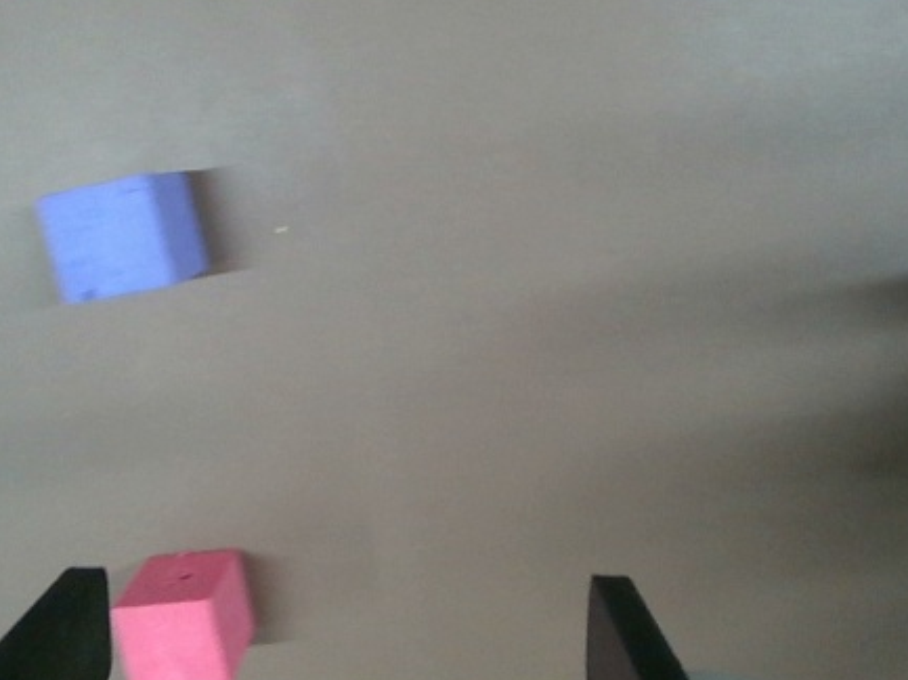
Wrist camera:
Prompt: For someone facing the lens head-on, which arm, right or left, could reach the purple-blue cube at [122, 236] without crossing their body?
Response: right

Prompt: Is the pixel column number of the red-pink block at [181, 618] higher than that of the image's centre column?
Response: no

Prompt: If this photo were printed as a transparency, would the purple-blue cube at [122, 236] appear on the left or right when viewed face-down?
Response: right

